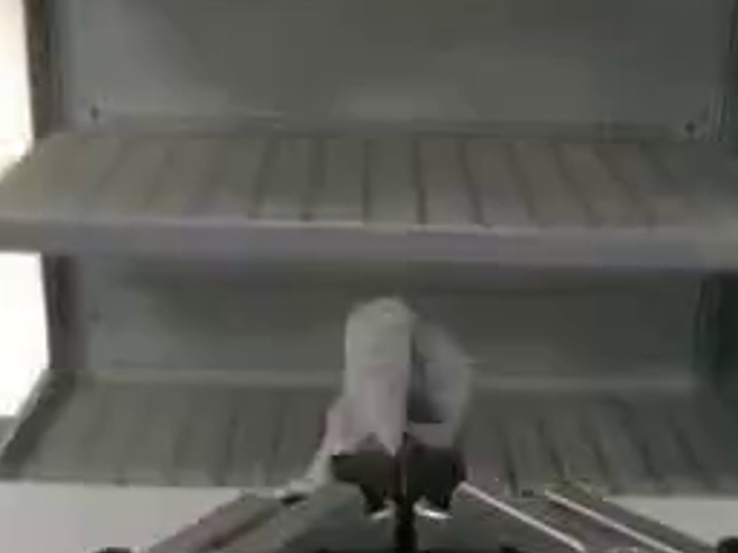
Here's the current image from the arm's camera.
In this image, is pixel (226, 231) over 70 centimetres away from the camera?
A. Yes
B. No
A. Yes
